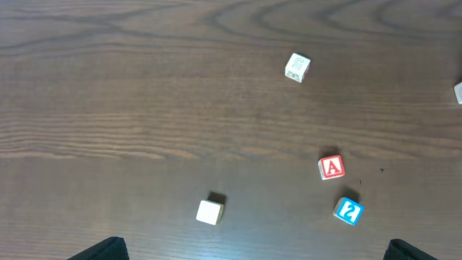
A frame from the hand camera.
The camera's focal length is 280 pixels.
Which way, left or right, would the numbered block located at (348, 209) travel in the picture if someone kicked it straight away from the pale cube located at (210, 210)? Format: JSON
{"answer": "right"}

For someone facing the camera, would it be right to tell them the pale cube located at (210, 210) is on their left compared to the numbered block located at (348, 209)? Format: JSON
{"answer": "no"}

